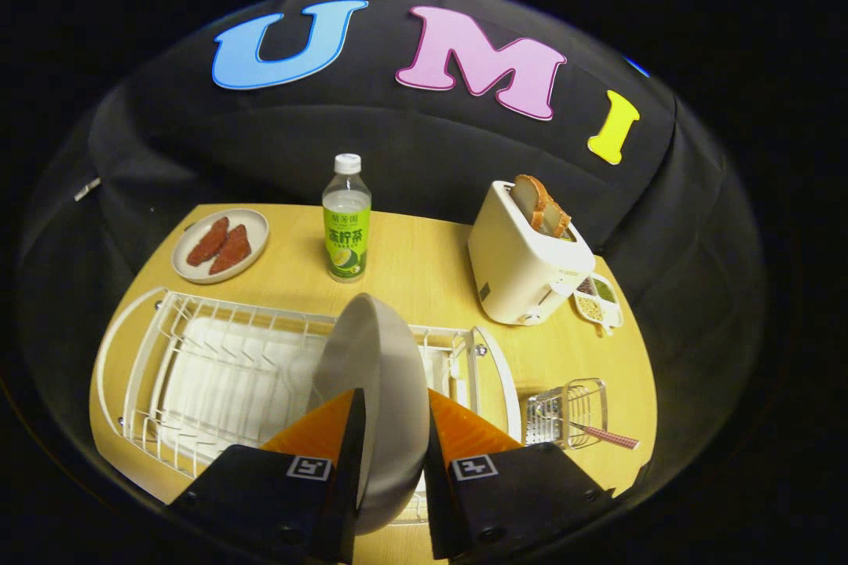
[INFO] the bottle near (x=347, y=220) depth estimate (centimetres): 28.9
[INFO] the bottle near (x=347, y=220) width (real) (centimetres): 5.5
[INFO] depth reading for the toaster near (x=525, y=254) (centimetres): 27.9
